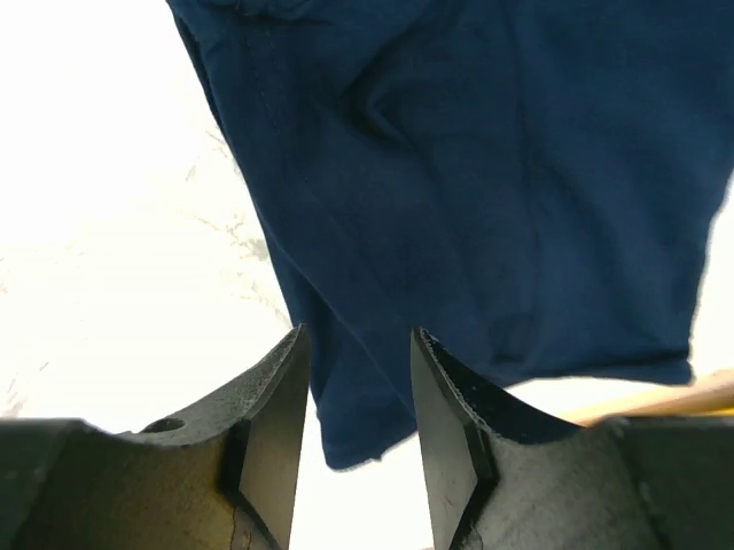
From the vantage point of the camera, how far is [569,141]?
18.1 cm

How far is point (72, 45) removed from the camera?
12.7cm

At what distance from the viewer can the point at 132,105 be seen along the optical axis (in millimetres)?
140

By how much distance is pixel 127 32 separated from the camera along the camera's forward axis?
0.421 ft

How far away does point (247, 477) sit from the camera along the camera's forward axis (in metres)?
0.070

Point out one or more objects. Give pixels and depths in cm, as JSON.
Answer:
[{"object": "dark navy t-shirt", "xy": [493, 172], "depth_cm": 18.2}]

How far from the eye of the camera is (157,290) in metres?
0.181

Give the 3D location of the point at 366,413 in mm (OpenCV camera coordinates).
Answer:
(1, 73, 237)

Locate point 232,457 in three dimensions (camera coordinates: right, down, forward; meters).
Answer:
(-0.019, 0.026, 0.063)

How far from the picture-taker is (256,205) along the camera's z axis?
16.6cm

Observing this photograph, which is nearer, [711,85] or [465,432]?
[465,432]

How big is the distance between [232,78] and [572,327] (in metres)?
0.195

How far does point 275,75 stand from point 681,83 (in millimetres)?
156

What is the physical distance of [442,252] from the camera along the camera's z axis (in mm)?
197

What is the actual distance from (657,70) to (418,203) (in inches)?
4.08

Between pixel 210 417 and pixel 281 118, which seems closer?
pixel 210 417

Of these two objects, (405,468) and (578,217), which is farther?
(405,468)

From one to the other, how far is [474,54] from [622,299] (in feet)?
0.480
